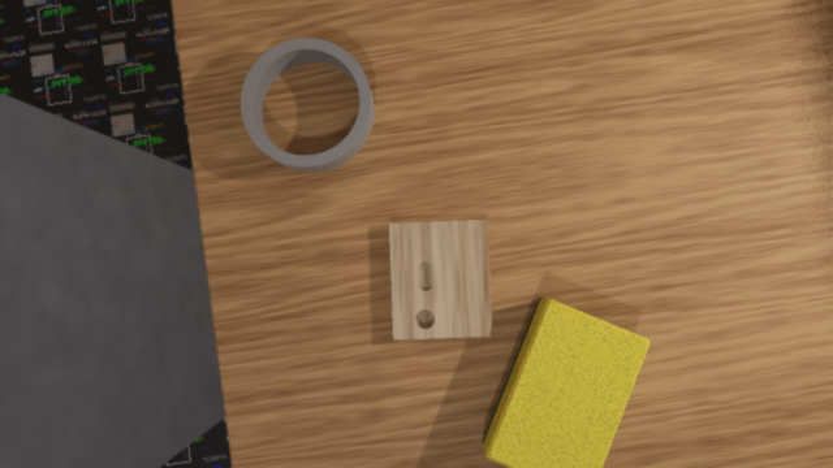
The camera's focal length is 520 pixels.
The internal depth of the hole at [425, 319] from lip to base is 6 mm.
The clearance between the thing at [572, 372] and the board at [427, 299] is 22 mm.
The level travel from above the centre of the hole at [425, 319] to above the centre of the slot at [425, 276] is 31 mm.
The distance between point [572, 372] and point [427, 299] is 109 mm.
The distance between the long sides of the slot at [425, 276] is 10 mm.
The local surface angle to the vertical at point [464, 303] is 90 degrees.
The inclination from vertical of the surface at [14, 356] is 0 degrees.
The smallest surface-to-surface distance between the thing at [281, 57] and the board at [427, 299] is 56 mm.
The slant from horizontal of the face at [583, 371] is 0 degrees.
